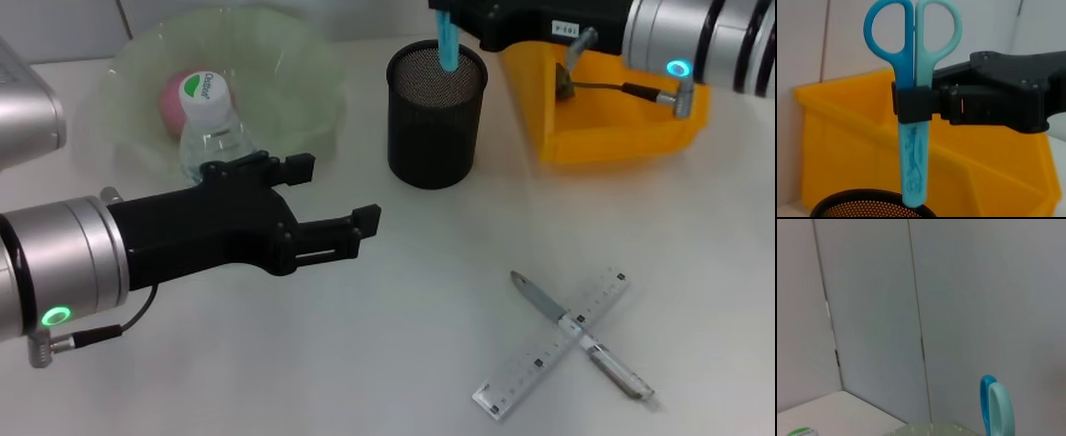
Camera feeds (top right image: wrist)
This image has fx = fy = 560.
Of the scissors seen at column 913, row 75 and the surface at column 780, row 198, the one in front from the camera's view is the scissors seen at column 913, row 75.
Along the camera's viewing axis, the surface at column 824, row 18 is 50.0 cm out.
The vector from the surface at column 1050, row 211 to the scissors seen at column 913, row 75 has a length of 27.7 cm.
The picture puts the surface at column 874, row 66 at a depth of 58.3 cm.
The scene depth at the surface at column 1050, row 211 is 51.0 cm.
